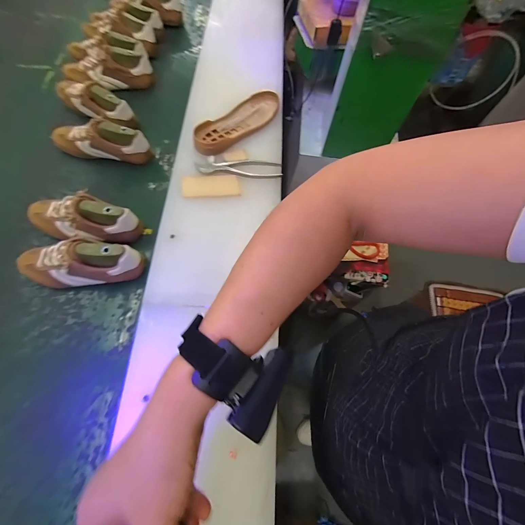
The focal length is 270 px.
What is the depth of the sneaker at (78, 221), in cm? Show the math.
Opposite edges: (27, 212), (139, 219)
Physical size across the view ~ 23.7 cm
Size in the image = sqrt((139 - 27)**2 + (219 - 212)**2) = 112 px
Distance from the camera = focal length * physical size / size in the image = 270 * 23.7 / 112 = 57.1 cm
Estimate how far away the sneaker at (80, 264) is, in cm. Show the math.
Opposite edges: (17, 268), (144, 256)
Physical size across the view ~ 24.5 cm
Size in the image = sqrt((144 - 17)**2 + (268 - 256)**2) = 128 px
Distance from the camera = focal length * physical size / size in the image = 270 * 24.5 / 128 = 51.7 cm
